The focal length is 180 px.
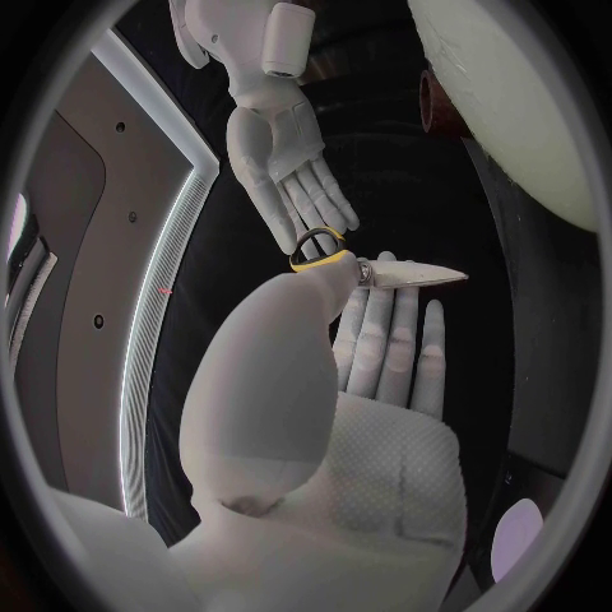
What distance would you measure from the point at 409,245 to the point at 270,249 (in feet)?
1.90

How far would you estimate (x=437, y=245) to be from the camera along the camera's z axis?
45.6 centimetres

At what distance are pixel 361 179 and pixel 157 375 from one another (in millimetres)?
1696

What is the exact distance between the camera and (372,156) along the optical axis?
0.66 m

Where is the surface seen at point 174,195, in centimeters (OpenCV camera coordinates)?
(-109.1, -71.6, 105.7)

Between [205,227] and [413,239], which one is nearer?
[413,239]

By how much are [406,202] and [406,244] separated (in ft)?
0.51

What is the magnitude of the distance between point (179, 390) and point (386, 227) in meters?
1.33

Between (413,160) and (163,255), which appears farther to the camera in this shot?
(163,255)

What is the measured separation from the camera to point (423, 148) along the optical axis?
55.5cm

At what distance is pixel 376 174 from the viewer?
0.62m

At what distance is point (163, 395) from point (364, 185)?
5.267ft

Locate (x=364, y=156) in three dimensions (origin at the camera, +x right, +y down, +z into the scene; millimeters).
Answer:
(265, -565, 679)

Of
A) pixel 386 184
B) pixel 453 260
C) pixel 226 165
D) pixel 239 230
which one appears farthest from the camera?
pixel 226 165

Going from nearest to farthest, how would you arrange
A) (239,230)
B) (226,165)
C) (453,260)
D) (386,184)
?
1. (453,260)
2. (386,184)
3. (239,230)
4. (226,165)

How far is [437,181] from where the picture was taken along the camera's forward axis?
0.50 m

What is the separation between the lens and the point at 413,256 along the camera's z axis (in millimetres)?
488

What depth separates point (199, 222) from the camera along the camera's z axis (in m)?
1.24

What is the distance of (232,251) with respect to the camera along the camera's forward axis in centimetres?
91.5

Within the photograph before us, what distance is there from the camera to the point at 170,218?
1081 mm

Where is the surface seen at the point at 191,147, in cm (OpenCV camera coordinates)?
(-93.2, -101.8, 98.8)

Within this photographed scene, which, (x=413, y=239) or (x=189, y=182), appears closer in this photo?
(x=413, y=239)

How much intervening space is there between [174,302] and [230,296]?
0.70 m
